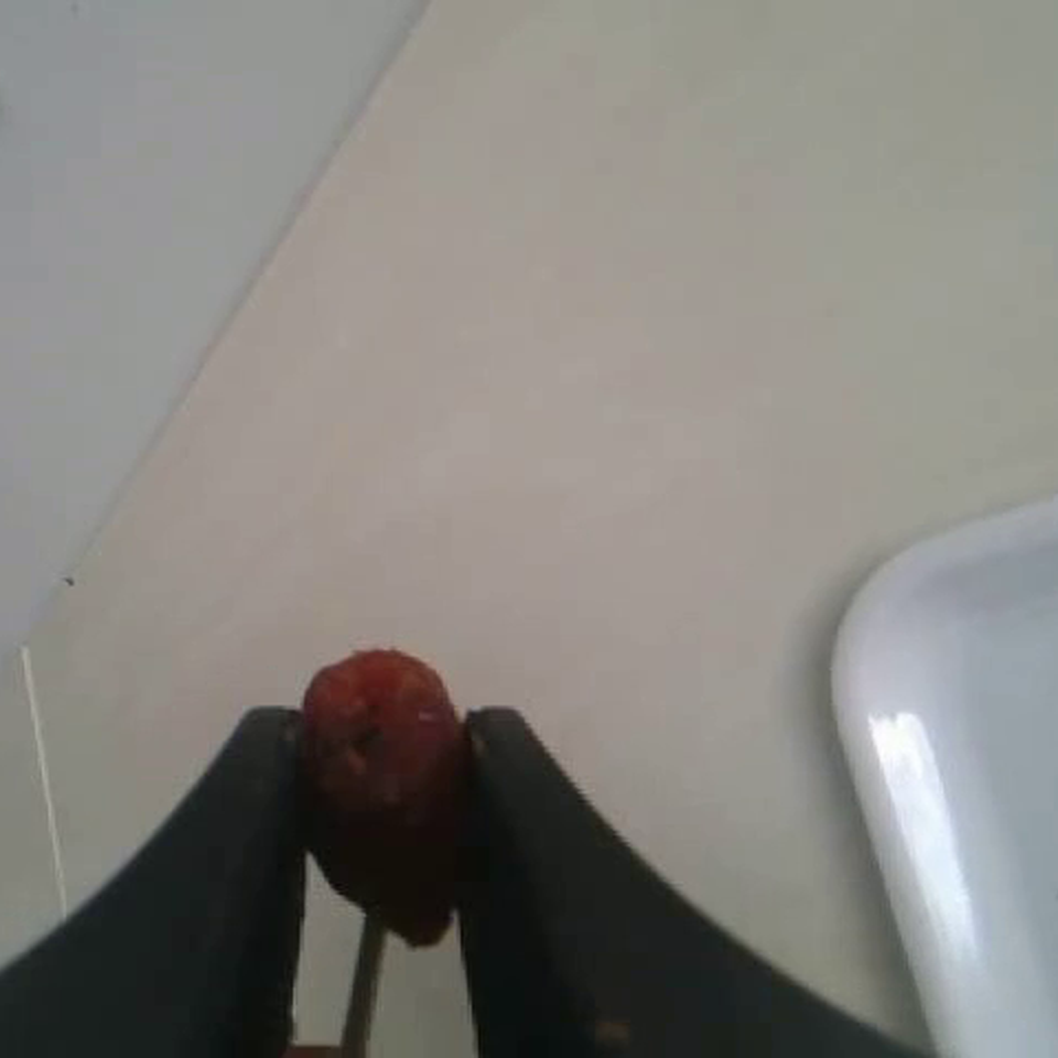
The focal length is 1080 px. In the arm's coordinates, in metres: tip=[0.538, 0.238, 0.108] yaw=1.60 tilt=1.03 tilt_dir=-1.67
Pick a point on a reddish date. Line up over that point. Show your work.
Reddish date: at (380, 781)
Spot straight below the gripper: (1007, 594)
Error right in the image ≈ 0.012 m, ignoring height (the point only appears left of the landing spot because of the viewpoint)
Error up in the image ≈ 0.008 m, ignoring height (the point only appears below the landing spot because of the viewpoint)
Image right, in the arm's axes = (cos(yaw), sin(yaw)) = (cos(1.60), sin(1.60)) = (-0.029, 1.000)
Image up, in the arm's axes = (-sin(yaw), cos(yaw)) = (-1.000, -0.029)
Move = error right × image right + error up × image up = 0.012 × (-0.029, 1.000) + 0.008 × (-1.000, -0.029) = (-0.008, 0.012) m
Goal = tip + move = (0.538, 0.238) + (-0.008, 0.012) = (0.530, 0.250) m
Length of the move = √((-0.008)² + 0.012²) = 0.014 m
Lined up to begin with (within 0.02 m)? 0.014 < 0.02, so yes
